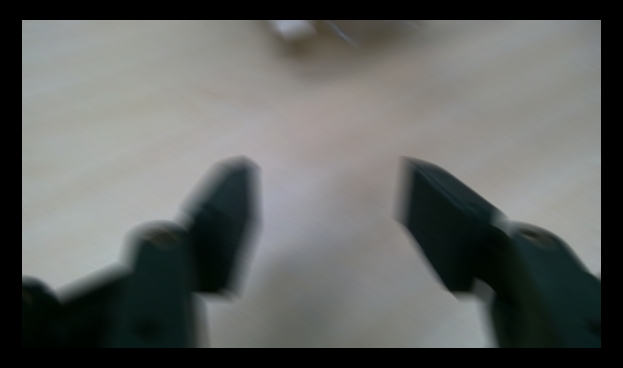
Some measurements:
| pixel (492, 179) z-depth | 15.2 cm |
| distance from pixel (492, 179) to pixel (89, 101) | 22.7 cm |
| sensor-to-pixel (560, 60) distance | 20.2 cm |
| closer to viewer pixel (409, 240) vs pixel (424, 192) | Pixel (424, 192) |
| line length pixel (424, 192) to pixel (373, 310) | 5.5 cm |
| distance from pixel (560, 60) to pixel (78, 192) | 30.3 cm |
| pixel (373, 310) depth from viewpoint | 11.7 cm |
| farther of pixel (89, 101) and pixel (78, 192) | Pixel (89, 101) |
